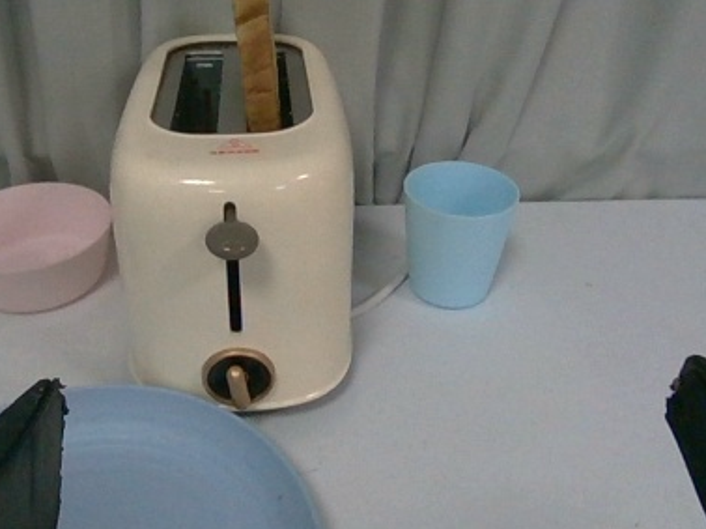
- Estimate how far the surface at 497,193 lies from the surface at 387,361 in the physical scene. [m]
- 0.144 m
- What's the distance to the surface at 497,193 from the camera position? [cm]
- 53.2 cm
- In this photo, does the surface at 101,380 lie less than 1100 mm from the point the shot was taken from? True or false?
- true
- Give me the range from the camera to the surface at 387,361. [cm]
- 49.0 cm
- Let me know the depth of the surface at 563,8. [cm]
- 54.3 cm
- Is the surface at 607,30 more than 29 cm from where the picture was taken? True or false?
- true
